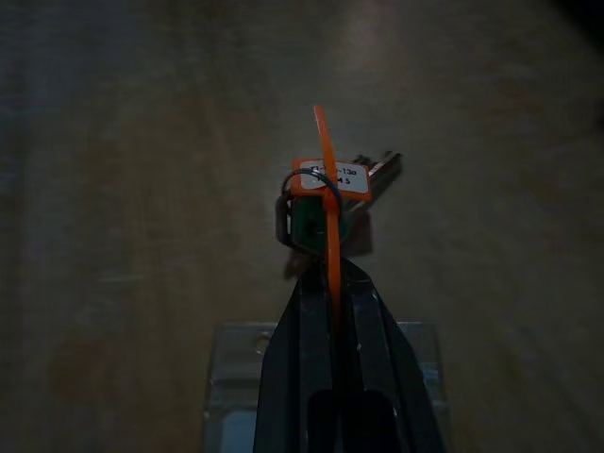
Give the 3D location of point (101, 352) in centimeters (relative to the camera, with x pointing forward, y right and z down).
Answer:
(11.7, -6.3, 3.9)

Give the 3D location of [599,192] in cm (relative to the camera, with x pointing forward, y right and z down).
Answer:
(12.8, 10.2, -1.2)

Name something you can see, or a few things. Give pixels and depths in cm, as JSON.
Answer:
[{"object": "orange-bordered white tag", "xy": [353, 177], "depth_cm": 11.7}]

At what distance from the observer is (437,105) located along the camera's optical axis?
0.510ft

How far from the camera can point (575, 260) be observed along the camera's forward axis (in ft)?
0.39

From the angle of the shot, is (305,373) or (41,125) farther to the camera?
(41,125)

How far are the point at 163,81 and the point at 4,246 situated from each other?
9.8 cm

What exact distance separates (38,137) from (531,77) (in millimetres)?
218

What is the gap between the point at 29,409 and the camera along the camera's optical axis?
0.365 ft

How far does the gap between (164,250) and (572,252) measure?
0.14m

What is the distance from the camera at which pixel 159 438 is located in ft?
0.34

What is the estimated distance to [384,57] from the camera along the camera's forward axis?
173 mm

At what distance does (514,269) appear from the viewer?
0.389 feet

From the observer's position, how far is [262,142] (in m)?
0.15

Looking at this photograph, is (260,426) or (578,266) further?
(578,266)

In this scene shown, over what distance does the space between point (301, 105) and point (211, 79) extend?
4.8 cm

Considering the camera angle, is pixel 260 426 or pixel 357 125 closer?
pixel 260 426

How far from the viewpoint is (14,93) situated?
0.604 feet
